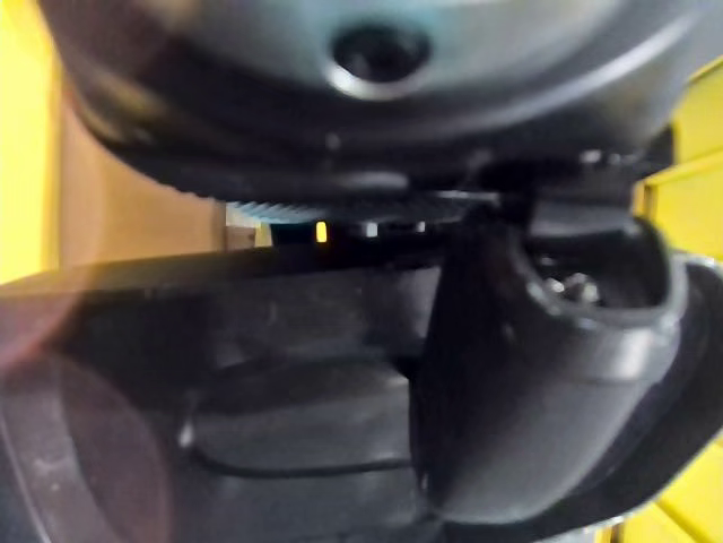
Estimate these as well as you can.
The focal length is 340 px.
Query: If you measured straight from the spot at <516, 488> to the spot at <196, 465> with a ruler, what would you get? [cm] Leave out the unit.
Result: 8.5
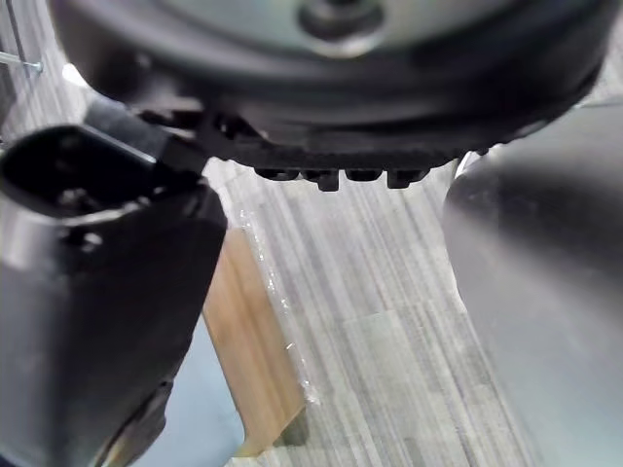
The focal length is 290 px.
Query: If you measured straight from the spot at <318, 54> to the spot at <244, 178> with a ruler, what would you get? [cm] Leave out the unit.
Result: 85.5
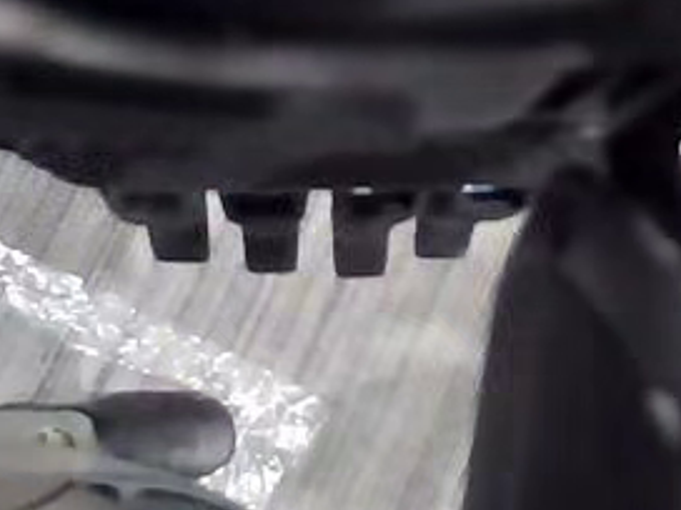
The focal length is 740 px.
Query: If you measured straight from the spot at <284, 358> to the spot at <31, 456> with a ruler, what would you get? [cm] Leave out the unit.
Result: 35.5
